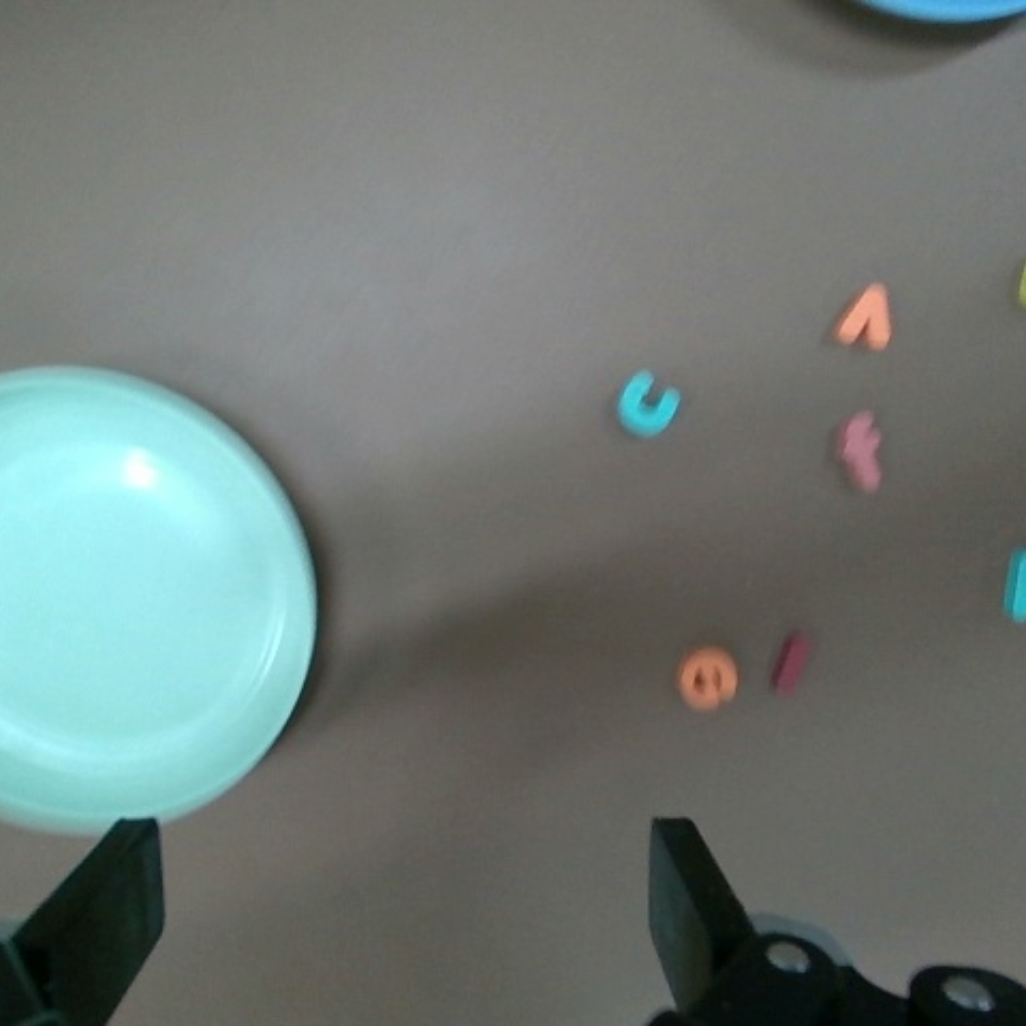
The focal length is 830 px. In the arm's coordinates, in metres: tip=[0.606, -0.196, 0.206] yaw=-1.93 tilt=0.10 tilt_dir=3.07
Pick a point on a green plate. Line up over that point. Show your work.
Green plate: at (75, 582)
Spot straight below the gripper: (422, 572)
Offset right in the picture ≈ -0.151 m
Offset up in the picture ≈ 0.002 m
Picture right, in the arm's axes = (cos(yaw), sin(yaw)) = (cos(-1.93), sin(-1.93)) = (-0.352, -0.936)
Picture up, in the arm's axes = (-sin(yaw), cos(yaw)) = (0.936, -0.352)
Move = offset right × picture right + offset up × picture up = -0.151 × (-0.352, -0.936) + 0.002 × (0.936, -0.352) = (0.055, 0.141) m
Target = tip + move = (0.606, -0.196) + (0.055, 0.141) = (0.661, -0.055) m
Distance to move = √(0.055² + 0.141²) = 0.151 m
Already lined up (within 0.02 m)? 0.151 ≥ 0.02, so no
